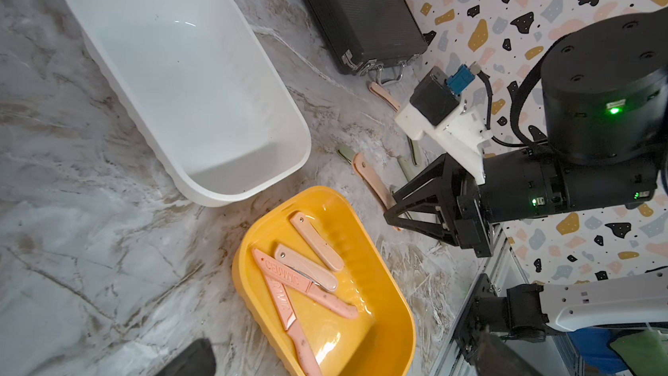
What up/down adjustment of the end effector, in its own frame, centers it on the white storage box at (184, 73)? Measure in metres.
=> You'd move 0.068 metres up.
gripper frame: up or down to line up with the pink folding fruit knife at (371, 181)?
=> Move the gripper down.
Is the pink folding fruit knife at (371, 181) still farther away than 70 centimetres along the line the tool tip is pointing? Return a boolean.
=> False
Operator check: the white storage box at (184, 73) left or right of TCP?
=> Left, as far as I can tell.
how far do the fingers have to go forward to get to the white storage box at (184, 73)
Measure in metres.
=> Roughly 0.288 metres ahead of the tips.
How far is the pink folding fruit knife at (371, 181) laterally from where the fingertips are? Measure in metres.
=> Approximately 0.044 metres right.
